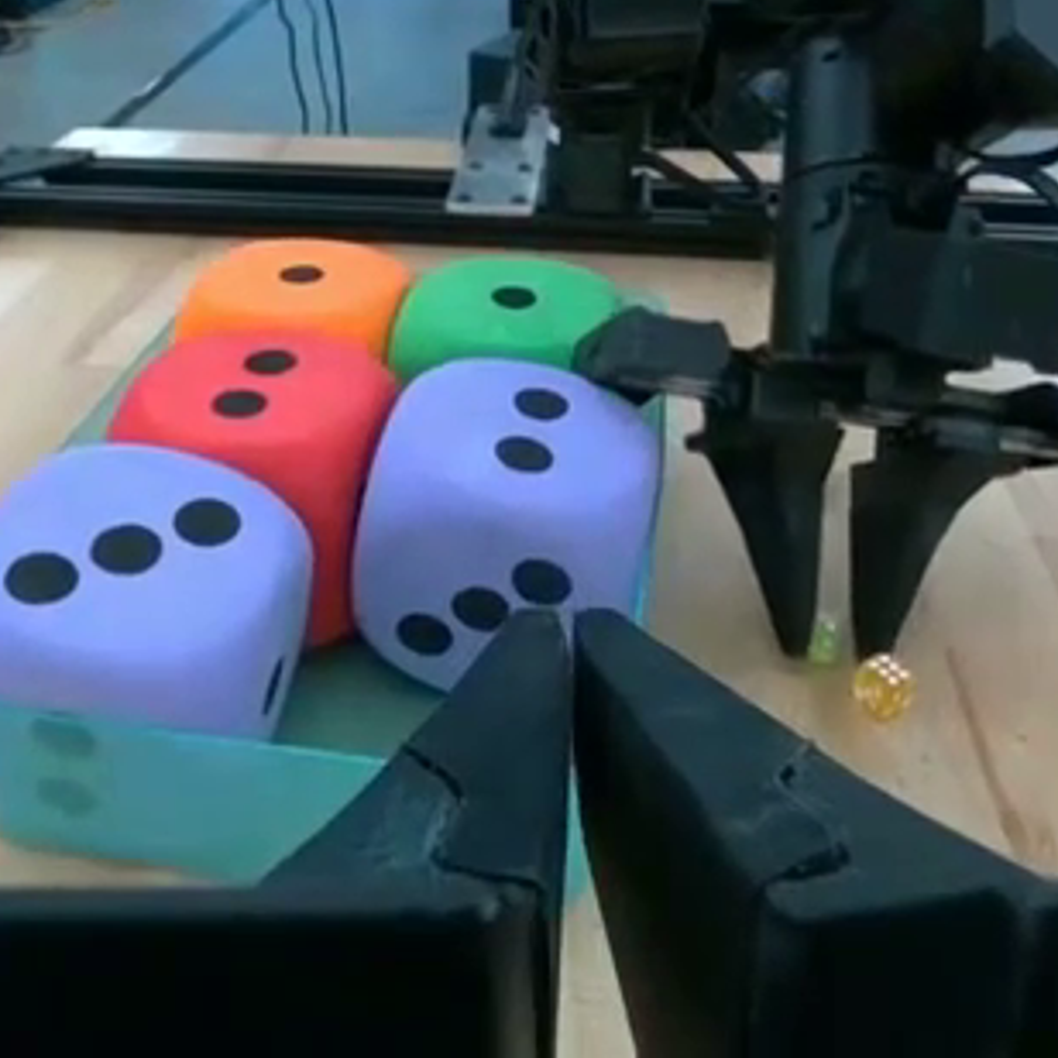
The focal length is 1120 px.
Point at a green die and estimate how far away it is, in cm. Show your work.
Position in the image: (492, 307)
Edges: (397, 322), (620, 307)
Size in pixels = sqrt((620 - 397)**2 + (322 - 307)**2) = 224 px
Actual size ~ 7.9 cm
Distance = focal length * actual size / size in pixels = 1120 * 7.9 / 224 = 39.5 cm
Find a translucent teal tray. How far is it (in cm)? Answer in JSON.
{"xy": [187, 802], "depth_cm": 27.0}
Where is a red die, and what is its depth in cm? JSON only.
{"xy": [269, 403], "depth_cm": 34.0}
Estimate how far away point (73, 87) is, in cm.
366.3
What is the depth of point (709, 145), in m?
0.65
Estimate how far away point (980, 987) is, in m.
0.04
